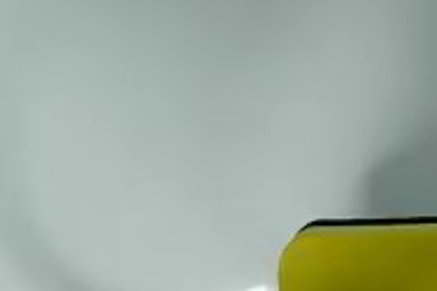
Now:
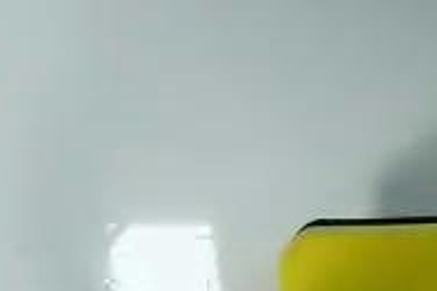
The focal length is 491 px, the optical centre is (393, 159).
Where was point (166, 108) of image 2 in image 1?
out of view
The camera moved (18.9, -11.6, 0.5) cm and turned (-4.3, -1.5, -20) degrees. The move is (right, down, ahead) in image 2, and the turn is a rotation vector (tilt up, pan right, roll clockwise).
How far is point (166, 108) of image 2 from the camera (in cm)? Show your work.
Same point in image 1: out of view, so can't triangulate
Estimated depth: about 15.9 cm
